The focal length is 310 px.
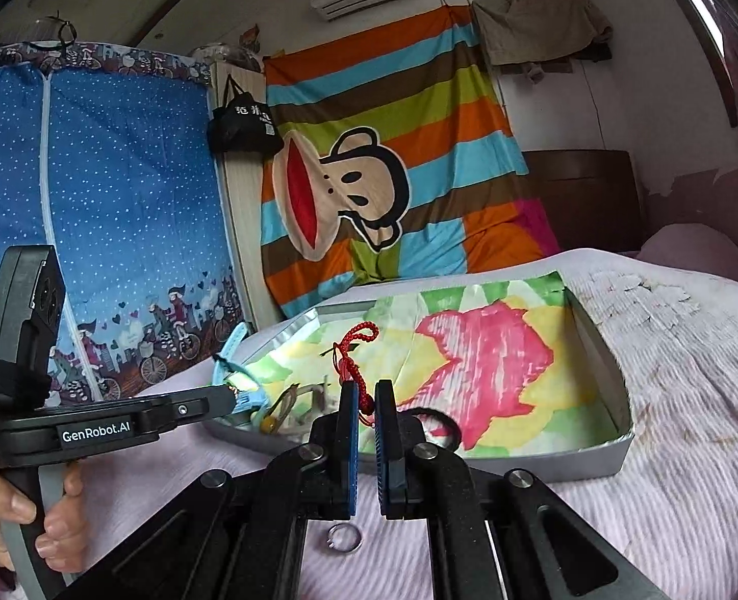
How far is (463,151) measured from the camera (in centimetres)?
125.0

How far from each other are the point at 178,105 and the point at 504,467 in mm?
1405

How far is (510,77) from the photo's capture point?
47.36 inches

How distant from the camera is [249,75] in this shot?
1.261 m

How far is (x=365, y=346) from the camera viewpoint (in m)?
0.360

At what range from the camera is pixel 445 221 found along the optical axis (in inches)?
49.23

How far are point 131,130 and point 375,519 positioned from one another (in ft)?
3.931

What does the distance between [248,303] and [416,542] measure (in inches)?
53.09

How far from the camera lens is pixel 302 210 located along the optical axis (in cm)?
136.4

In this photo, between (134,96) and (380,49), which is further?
(380,49)

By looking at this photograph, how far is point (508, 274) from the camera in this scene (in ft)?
1.378

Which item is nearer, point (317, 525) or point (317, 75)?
point (317, 525)

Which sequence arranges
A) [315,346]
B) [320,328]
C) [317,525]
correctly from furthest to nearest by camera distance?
1. [320,328]
2. [315,346]
3. [317,525]

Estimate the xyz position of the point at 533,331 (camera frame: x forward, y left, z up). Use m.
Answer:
(0.284, -0.166, -0.030)

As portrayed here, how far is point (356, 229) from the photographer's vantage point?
4.334ft

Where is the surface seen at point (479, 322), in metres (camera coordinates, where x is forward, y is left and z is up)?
(0.326, -0.120, -0.024)

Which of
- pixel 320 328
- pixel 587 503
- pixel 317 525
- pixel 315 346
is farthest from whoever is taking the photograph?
pixel 320 328

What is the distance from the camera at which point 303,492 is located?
0.215 feet

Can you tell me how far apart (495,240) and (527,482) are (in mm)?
1200

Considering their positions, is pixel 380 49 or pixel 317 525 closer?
pixel 317 525

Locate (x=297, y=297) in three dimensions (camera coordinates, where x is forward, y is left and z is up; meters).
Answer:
(1.380, 0.319, 0.013)

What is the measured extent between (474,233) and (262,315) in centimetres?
100.1
